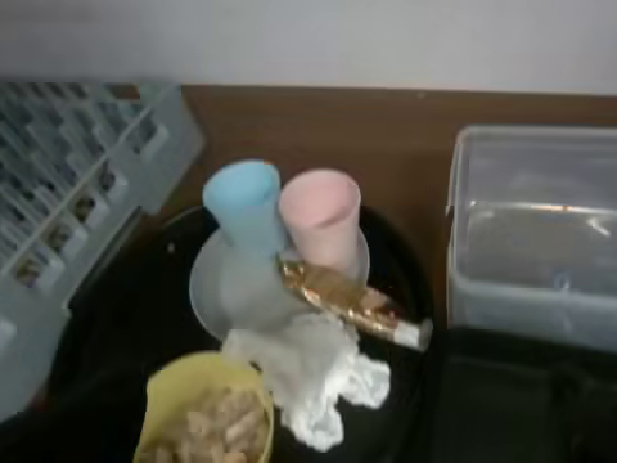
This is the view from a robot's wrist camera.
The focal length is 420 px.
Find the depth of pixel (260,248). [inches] 17.7in
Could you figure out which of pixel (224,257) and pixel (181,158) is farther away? pixel (181,158)
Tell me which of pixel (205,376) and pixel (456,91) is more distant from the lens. pixel (456,91)
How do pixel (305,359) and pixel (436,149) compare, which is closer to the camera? pixel (305,359)
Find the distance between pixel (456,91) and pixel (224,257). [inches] 16.4in
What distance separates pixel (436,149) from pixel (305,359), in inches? 13.4in
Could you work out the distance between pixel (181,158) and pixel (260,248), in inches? 8.7in
